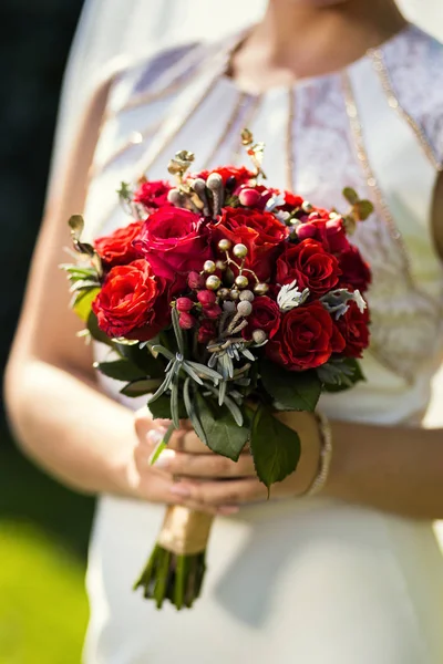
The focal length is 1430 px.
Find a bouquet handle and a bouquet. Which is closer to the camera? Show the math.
Bouquet handle: pixel (177, 558), depth ≈ 111.3 cm
Bouquet: pixel (222, 322), depth ≈ 96.5 cm
Comparison: 96.5 < 111.3
Answer: bouquet
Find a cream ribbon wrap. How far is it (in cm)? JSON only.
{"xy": [185, 530], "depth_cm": 110.2}
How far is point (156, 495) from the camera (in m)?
1.10
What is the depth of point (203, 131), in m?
1.23
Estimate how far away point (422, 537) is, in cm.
116.6
